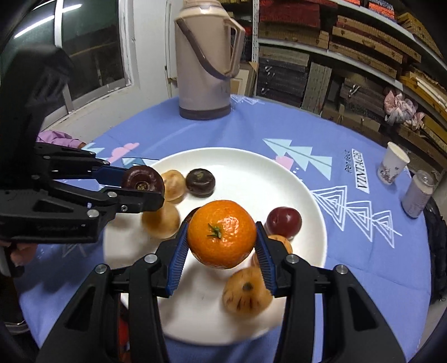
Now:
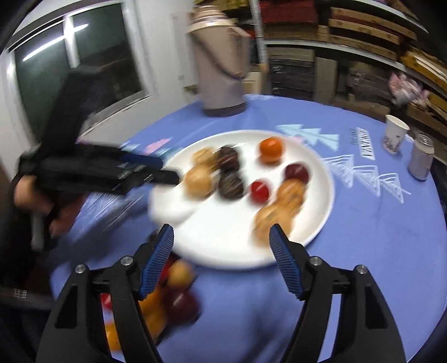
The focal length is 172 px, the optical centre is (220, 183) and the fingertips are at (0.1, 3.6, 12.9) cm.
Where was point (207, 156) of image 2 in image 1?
[176, 181]
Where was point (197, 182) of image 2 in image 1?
[162, 220]
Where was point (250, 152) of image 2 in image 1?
[229, 177]
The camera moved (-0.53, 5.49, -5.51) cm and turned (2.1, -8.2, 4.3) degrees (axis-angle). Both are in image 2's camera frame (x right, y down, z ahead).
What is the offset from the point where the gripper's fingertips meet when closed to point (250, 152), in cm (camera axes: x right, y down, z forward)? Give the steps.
Match in image 1: (229, 177)
Lens distortion: small
Without the rotation = (229, 177) rotated by (-2.1, 8.2, -4.3) degrees = (254, 182)
Shift in y = 182 - 152 = 30 px
Pixels from centre = 182 - 183 = -1 px
Depth = (focal length · move down - pixels from centre · move ahead) / shift = (172 · 5.49 - (-1) · (-5.51)) / 30 = (944.28 - 5.51) / 30 = 938.77 / 30 = 31.3 cm
Right of the camera ≈ 5.4 cm
Down from the camera ≈ -5.9 cm
Offset = (right, down, depth) - fingertips = (5.4, -5.9, 31.3) - (0.1, 3.6, 12.9) = (5.3, -9.5, 18.4) cm
Would closing now pinch that exact spot? no
